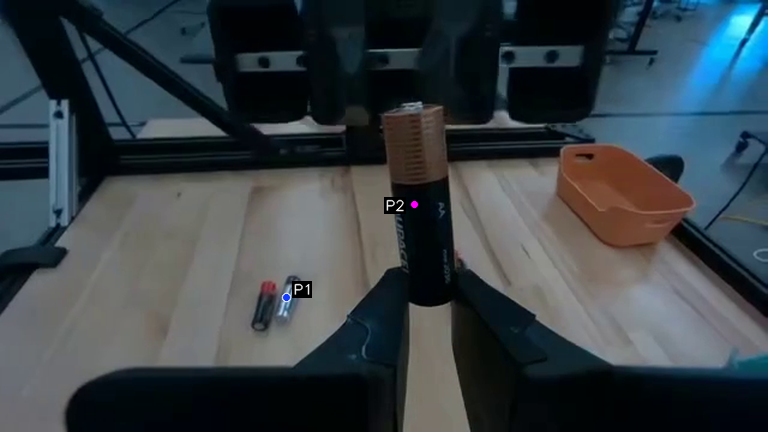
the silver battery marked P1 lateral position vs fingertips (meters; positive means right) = -0.10
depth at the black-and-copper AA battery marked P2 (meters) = 0.09
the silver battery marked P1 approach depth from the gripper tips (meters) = 0.21
